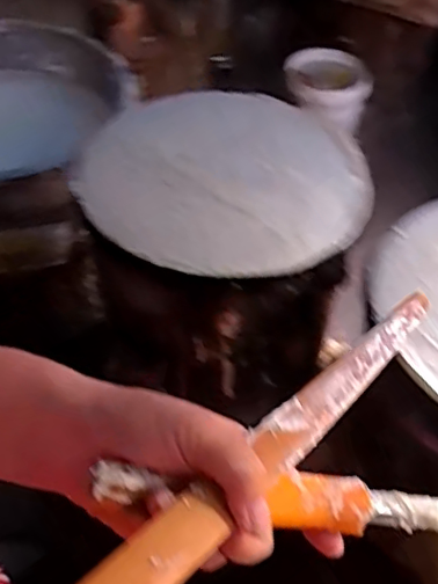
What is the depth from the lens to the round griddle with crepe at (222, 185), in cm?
86.7
